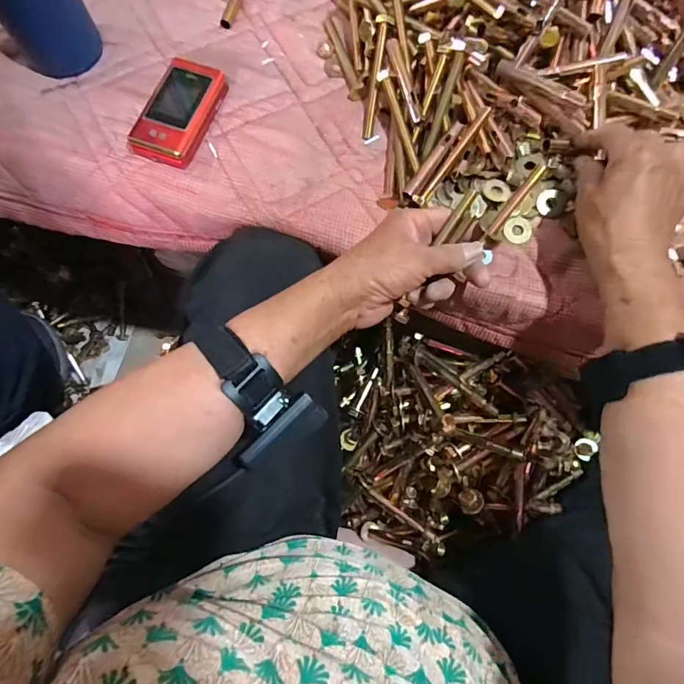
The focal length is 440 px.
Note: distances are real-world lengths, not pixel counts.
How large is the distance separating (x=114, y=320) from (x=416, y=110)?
0.71 m

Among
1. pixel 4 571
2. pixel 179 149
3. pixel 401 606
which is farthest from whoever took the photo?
pixel 179 149

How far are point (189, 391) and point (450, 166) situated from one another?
0.30 meters

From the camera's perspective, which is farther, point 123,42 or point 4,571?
point 123,42

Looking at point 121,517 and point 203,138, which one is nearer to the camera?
point 121,517

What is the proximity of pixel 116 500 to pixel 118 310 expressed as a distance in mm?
685

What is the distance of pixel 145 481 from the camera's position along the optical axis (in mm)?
272

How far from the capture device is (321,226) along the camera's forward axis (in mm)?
391

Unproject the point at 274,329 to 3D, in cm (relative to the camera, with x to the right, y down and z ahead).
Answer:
(-4.8, -0.8, 30.7)

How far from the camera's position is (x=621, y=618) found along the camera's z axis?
0.27m

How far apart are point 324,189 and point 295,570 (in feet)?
1.05

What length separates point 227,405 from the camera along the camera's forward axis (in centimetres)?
29.3

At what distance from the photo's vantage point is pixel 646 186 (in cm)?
31.7

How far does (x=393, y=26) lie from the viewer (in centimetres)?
40.6

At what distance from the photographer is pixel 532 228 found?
1.321 ft

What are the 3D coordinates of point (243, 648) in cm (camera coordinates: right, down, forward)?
(-5.5, 17.1, 24.4)

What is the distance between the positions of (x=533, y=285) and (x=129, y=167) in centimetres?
38.3

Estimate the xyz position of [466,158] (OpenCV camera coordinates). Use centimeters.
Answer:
(11.6, -17.1, 40.7)

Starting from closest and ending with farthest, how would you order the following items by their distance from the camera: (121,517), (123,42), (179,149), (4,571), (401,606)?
(4,571) < (121,517) < (401,606) < (179,149) < (123,42)

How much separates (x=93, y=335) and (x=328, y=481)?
605 millimetres

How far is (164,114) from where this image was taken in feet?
1.30

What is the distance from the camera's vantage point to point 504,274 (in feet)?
1.27

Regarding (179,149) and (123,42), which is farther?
(123,42)
